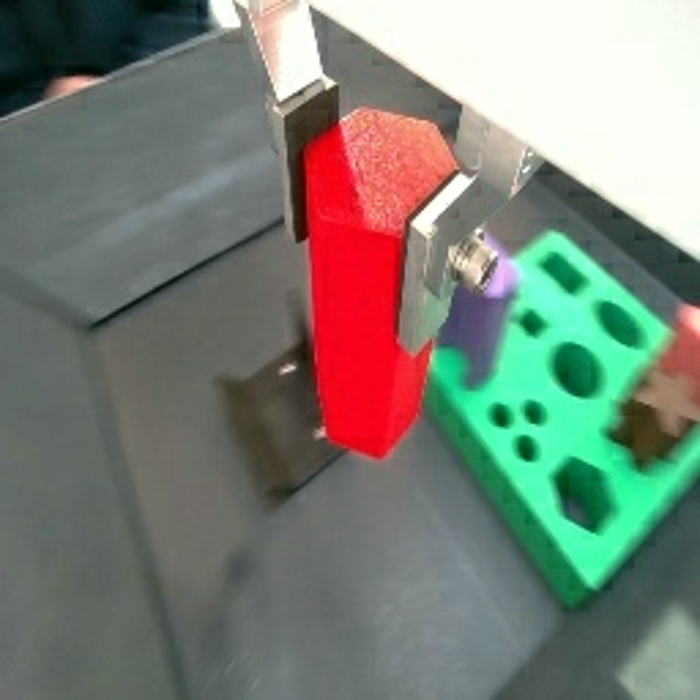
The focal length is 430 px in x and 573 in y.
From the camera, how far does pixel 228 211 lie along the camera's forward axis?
600 mm

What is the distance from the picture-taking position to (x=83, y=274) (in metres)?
0.54

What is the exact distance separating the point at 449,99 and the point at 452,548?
1.858ft

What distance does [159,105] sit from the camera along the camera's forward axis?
565 millimetres

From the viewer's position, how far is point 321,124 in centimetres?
13.8

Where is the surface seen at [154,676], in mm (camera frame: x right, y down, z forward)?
(-151, 198, 340)

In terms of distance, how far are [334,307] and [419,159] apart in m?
0.04

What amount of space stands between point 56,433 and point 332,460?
27.8cm

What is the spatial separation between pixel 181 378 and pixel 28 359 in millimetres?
159

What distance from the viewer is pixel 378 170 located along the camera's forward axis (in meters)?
0.13

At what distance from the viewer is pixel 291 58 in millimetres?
123

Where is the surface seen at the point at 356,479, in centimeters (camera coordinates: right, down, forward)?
(1.5, 9.9, 43.5)

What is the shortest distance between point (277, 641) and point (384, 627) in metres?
0.09

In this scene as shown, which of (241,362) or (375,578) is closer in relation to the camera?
(375,578)

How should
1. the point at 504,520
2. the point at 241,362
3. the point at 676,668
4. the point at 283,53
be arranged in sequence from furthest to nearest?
1. the point at 241,362
2. the point at 504,520
3. the point at 676,668
4. the point at 283,53

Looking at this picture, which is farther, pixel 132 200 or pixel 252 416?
pixel 132 200

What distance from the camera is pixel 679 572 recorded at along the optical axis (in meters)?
0.34

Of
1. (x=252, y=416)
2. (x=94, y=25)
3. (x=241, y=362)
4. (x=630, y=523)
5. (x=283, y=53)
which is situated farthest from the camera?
(x=94, y=25)

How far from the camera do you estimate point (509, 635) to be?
1.182 feet

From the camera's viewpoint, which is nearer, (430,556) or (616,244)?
(430,556)

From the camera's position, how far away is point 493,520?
407 mm

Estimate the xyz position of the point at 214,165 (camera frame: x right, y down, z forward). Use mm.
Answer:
(-177, -193, 592)

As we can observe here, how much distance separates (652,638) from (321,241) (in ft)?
1.14
